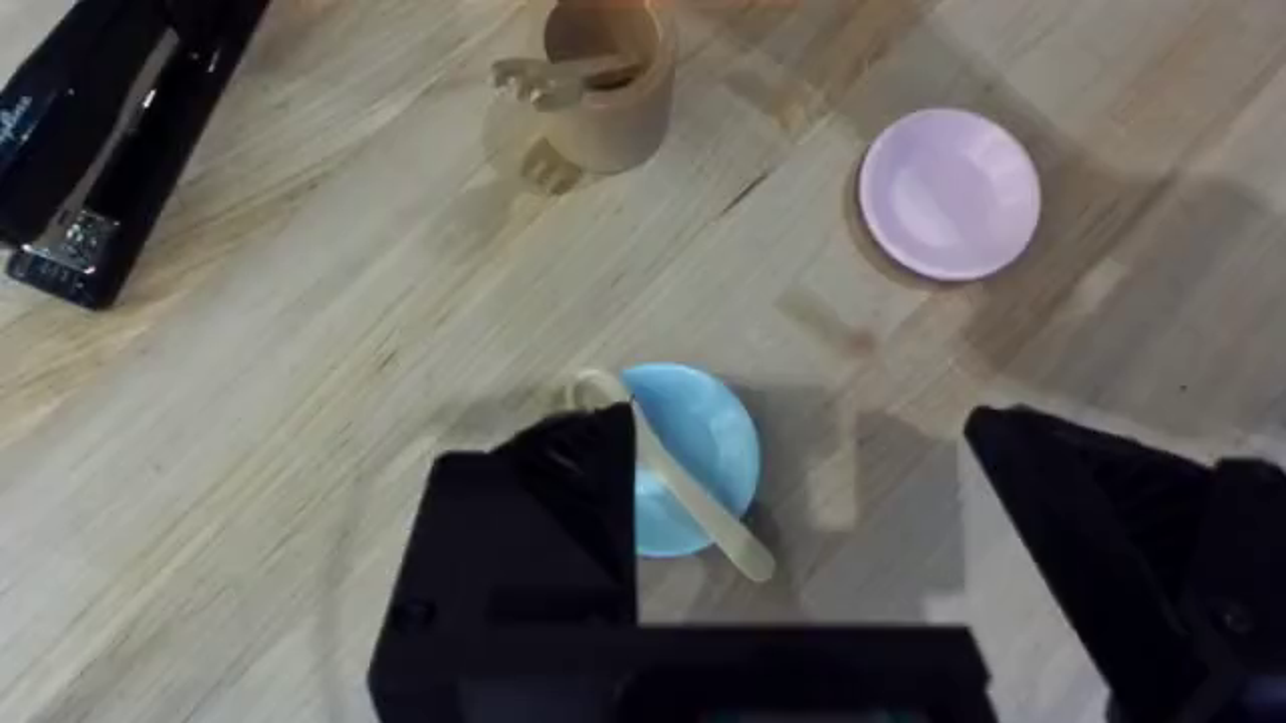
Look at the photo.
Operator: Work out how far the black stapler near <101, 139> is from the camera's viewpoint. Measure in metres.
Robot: 0.288
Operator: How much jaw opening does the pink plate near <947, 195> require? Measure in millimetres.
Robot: 80
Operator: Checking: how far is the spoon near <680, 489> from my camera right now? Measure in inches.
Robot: 11.4
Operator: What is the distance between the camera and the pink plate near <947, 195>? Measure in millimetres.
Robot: 328
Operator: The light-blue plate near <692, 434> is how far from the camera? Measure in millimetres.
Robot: 306
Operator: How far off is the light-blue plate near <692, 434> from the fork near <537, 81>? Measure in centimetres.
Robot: 15.2
